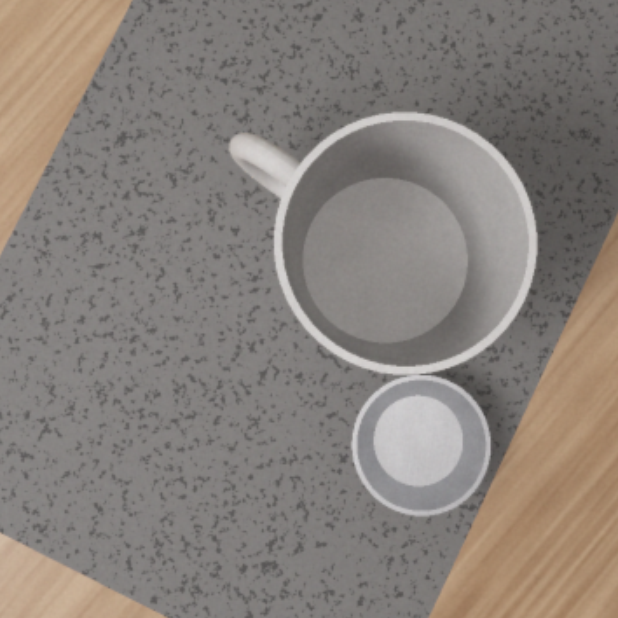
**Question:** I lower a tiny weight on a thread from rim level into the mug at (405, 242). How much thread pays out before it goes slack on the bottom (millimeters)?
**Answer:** 111

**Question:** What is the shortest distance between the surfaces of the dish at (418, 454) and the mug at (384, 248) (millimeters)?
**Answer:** 10

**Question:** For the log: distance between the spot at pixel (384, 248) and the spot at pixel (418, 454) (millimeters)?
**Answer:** 91

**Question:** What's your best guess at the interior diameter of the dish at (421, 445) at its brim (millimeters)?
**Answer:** 54

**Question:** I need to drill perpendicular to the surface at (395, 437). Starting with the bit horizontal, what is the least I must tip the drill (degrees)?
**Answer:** 90

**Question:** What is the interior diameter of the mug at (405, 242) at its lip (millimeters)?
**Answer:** 81

